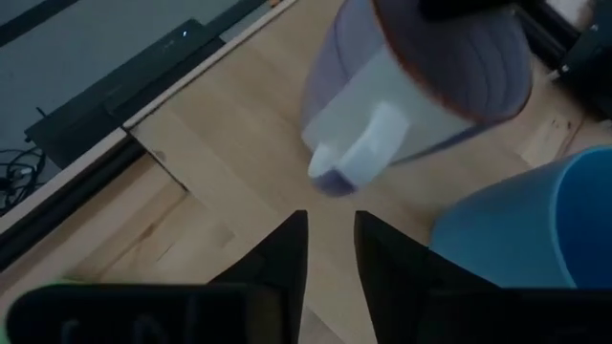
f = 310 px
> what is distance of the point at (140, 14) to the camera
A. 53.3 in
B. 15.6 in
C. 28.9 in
A.
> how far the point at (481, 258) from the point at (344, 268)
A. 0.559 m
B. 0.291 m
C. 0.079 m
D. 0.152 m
C.
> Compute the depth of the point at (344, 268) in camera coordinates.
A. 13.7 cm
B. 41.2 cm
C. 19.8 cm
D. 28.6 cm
C.
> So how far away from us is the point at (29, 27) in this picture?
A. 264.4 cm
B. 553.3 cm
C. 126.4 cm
C.
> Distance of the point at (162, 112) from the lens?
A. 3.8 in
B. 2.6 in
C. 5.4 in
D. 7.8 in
D.
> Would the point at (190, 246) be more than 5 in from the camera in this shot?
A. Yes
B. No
A.
